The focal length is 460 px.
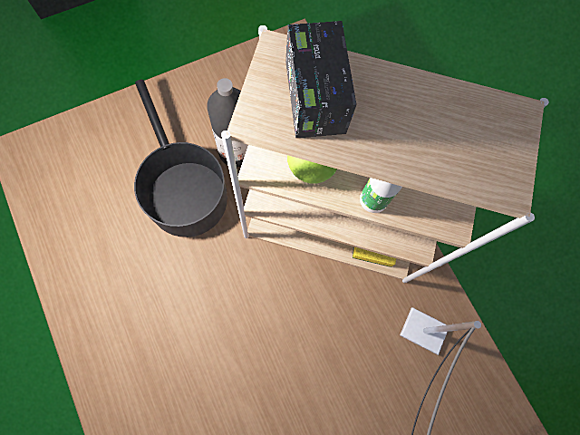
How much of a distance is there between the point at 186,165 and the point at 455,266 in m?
1.20

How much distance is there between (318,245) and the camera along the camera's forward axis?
43.87 inches

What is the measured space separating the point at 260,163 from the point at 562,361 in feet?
5.27

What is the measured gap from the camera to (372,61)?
629mm

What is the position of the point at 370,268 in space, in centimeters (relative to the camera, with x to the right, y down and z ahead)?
(19.0, 12.1, 110.4)

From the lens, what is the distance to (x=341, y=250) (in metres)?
1.11

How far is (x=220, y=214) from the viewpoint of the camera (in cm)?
110.7

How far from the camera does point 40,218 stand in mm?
1116

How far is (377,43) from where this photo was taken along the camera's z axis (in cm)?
213.3

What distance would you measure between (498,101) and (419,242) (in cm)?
37.9

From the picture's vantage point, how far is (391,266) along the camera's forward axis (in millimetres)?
1108

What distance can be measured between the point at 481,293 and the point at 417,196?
1.24 meters

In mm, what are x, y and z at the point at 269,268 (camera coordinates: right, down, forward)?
(-49, 122, 1107)

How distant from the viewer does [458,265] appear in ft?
6.12

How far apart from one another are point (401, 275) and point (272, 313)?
1.040ft

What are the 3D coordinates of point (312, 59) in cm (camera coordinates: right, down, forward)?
(2.6, -18.4, 53.8)

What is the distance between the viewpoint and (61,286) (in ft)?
3.52
